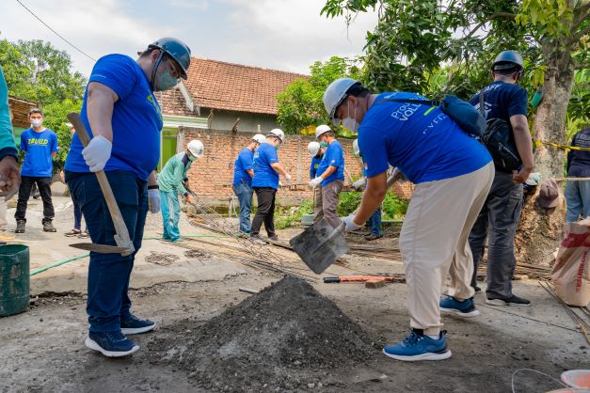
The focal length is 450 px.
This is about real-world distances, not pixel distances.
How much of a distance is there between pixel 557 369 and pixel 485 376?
1.78ft

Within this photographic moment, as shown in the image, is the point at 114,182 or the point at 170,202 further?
the point at 170,202

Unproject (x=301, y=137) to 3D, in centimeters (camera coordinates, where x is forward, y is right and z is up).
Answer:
(1518, 22, 199)

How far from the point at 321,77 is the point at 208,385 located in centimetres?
1559

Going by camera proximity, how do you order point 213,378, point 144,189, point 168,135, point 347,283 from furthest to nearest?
point 168,135
point 347,283
point 144,189
point 213,378

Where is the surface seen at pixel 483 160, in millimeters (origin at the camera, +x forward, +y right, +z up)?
(2947, 1234, 237)

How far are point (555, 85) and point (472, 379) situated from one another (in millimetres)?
5144

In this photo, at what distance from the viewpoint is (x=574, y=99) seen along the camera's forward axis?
287 inches

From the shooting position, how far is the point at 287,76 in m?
25.7

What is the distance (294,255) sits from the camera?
7.47 m

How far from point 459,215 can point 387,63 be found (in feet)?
14.2

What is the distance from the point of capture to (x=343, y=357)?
288 centimetres

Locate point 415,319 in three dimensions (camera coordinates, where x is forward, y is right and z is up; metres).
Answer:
(2.95, 0.79, -0.81)

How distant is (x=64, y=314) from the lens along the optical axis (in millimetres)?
3822

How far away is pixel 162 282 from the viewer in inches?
200

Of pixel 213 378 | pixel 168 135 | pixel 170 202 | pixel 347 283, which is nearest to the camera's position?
pixel 213 378

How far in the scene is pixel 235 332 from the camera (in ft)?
9.86

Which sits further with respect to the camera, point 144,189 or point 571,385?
point 144,189

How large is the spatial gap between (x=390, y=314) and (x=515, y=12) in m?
5.30

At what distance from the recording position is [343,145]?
15.5 meters

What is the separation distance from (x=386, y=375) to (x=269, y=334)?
0.77 m

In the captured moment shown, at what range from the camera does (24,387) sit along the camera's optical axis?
95.8 inches

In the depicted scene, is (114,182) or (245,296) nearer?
(114,182)
